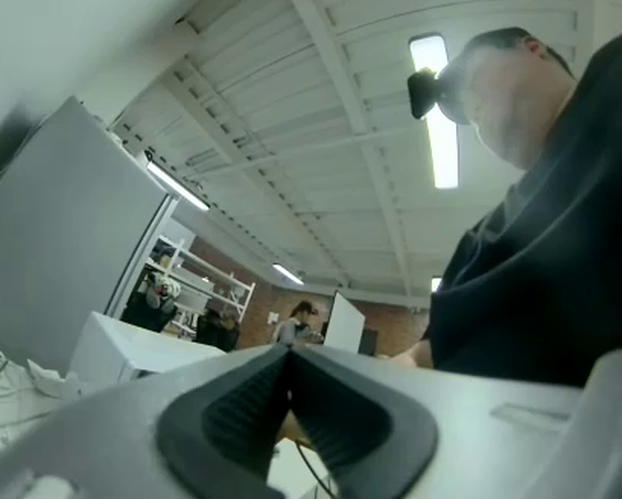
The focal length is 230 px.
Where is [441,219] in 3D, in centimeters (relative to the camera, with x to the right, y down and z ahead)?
(162.0, -34.4, 269.2)

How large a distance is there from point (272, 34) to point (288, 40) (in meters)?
0.120

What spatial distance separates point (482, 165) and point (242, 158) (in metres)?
2.494

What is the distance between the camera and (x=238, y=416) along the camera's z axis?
0.070m

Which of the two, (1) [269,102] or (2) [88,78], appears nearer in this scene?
(2) [88,78]

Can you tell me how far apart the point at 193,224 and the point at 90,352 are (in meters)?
3.928

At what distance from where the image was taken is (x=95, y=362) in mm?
299

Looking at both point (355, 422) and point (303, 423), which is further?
point (303, 423)

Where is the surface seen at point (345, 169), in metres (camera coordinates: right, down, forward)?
(0.383, -0.840, 2.357)

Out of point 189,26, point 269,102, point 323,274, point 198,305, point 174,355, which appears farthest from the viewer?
point 323,274

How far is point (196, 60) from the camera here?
1461 millimetres

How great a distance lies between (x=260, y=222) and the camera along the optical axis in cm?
383.6

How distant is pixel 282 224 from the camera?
3699 mm

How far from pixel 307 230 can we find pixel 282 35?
2.799 m

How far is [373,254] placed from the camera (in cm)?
398.5

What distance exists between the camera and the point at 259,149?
2388 millimetres

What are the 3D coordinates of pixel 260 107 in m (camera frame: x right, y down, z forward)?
(-0.440, -1.323, 1.869)

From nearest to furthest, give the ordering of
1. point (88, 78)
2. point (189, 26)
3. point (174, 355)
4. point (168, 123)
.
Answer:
point (174, 355) < point (88, 78) < point (189, 26) < point (168, 123)

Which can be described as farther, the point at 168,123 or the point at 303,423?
the point at 168,123

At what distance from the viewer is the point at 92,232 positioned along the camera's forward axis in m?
0.527

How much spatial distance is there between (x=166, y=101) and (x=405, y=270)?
4.157 m

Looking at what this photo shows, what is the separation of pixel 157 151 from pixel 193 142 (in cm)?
84.7

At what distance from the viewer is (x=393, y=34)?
1.098 meters
